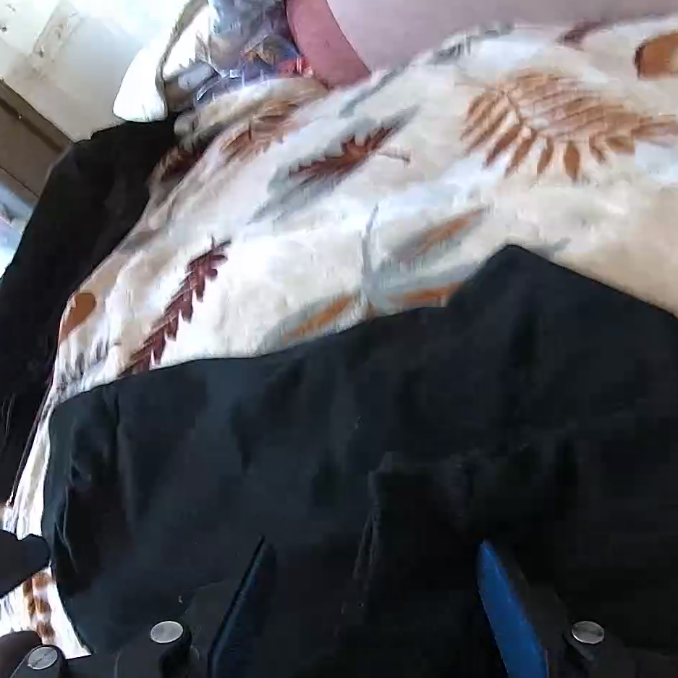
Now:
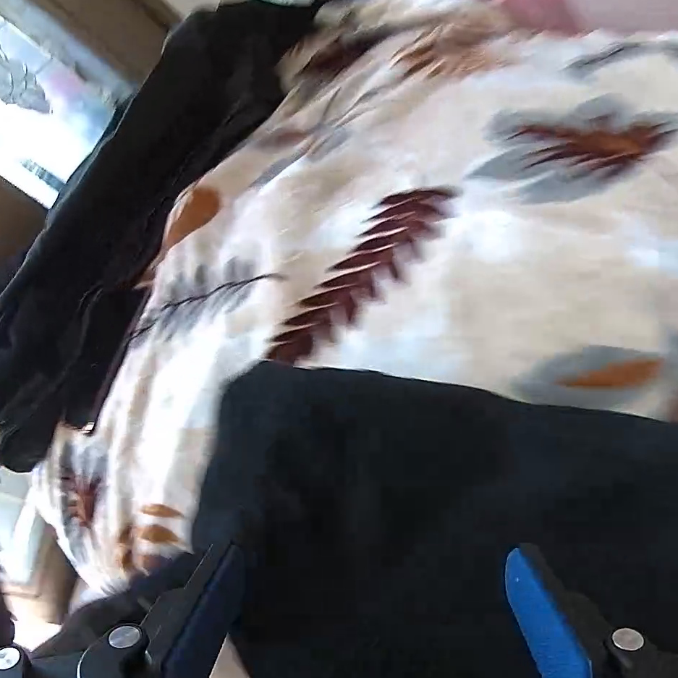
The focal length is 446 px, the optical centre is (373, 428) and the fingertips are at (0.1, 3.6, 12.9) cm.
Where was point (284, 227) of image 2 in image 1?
[125, 305]
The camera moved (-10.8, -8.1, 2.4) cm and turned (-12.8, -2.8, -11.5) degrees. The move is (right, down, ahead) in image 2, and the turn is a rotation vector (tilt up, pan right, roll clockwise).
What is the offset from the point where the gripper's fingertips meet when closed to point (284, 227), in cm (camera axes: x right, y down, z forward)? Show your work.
In image 1: (125, 305)
Lens distortion: too large to triangulate
Depth by eye: about 29.7 cm
Right of the camera: about -6.5 cm
Down from the camera: about -14.6 cm
From the fingertips = (right, down, depth) - fingertips = (-6.5, -14.6, 29.7) - (0.1, 3.6, 12.9) = (-6.6, -18.2, 16.8) cm
Would the fingertips close on that exact spot? no
